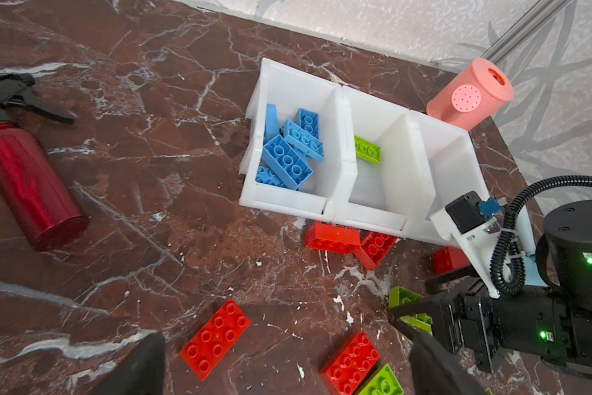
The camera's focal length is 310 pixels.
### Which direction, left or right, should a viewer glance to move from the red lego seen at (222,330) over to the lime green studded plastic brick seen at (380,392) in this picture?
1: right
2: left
1: right

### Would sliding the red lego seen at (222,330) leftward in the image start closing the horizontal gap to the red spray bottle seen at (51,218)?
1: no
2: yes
2: yes

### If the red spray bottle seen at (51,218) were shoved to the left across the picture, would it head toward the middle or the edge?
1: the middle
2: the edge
2: the edge

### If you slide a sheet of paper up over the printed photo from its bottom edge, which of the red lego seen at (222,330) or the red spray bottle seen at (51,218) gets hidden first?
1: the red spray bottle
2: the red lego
2: the red lego

